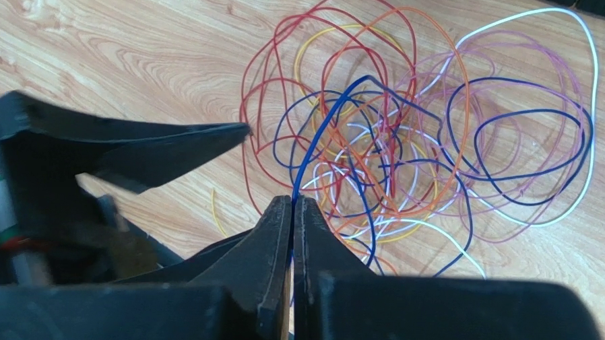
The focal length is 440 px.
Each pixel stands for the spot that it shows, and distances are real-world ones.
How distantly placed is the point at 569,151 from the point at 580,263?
0.277 ft

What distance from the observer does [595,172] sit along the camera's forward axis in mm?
316

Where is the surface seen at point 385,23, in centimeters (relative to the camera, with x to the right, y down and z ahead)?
(6.8, -12.1, 35.5)

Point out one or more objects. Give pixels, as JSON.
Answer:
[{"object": "blue cable", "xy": [314, 140]}]

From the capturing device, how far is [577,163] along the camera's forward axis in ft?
1.048

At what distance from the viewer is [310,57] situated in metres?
0.384

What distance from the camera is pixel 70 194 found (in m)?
0.188

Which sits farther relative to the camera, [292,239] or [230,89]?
[230,89]

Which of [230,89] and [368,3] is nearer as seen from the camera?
[368,3]

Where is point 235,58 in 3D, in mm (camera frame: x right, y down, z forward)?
(-64, -107, 411)

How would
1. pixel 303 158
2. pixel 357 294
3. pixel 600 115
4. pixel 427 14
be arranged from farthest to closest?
pixel 303 158 > pixel 427 14 > pixel 600 115 > pixel 357 294

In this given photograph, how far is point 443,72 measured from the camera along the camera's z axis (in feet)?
1.128

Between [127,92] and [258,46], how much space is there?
166 millimetres

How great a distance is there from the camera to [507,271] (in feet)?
1.141

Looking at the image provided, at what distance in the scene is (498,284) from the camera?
0.034 meters

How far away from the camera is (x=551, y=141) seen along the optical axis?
32.4 cm

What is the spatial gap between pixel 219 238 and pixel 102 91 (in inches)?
8.42

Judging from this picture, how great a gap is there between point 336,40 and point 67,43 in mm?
326
